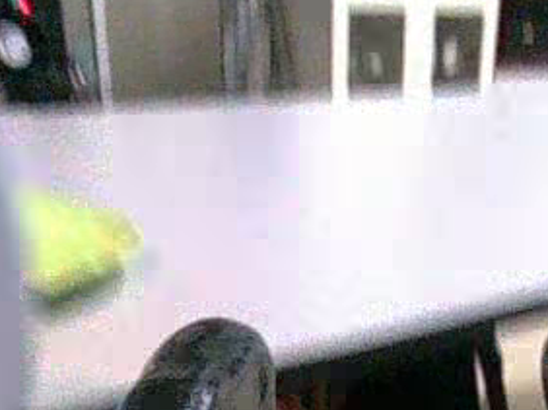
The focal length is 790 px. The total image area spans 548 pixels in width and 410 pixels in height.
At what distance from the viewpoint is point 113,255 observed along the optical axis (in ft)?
1.264

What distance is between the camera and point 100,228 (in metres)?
0.409

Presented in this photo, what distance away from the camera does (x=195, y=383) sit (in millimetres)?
78

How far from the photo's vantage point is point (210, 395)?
7.6cm

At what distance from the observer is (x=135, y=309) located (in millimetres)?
335
